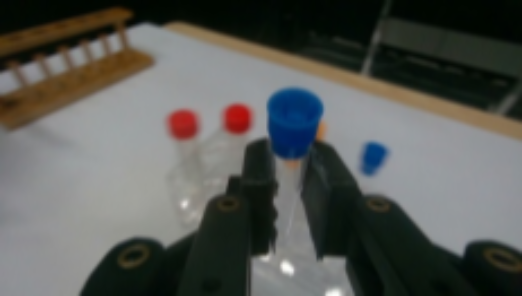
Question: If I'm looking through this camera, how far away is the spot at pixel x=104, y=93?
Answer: 42cm.

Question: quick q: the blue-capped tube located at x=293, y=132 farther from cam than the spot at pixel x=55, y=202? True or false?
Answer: False.

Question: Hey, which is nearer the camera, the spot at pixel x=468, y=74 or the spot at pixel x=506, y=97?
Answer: The spot at pixel x=506, y=97.

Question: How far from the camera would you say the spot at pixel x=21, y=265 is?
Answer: 22cm.

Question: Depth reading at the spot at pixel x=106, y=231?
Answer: 25cm.

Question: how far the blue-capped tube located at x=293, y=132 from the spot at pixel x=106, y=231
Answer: 25cm.

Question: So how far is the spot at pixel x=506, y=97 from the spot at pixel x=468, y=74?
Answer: 55cm.

